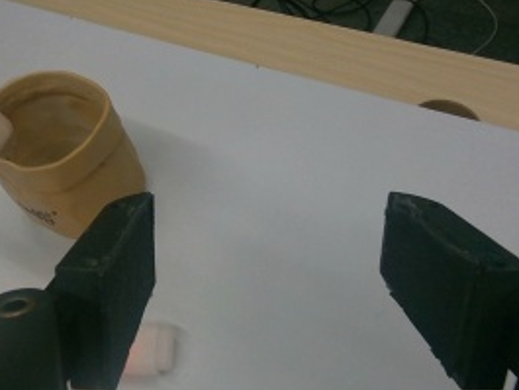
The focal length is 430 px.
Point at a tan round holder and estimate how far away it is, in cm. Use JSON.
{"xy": [65, 167], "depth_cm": 20.3}
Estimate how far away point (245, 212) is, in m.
0.26
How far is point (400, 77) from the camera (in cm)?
34.1
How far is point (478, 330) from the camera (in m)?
0.07
